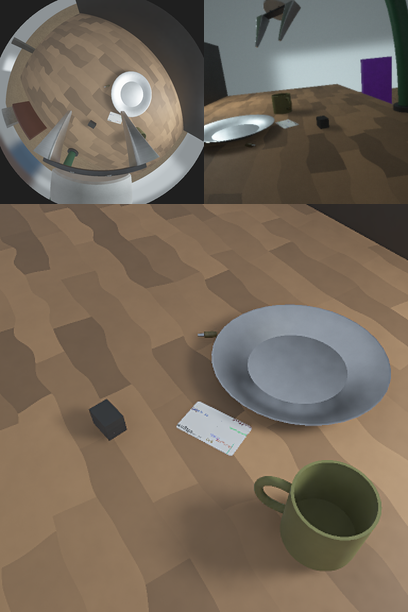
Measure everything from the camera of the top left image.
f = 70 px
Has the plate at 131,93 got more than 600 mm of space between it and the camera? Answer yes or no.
no
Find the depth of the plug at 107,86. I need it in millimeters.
~350 mm
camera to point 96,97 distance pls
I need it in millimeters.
~368 mm
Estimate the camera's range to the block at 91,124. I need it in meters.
~0.36 m
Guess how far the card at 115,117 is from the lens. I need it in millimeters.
~381 mm
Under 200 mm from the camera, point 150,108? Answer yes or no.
no
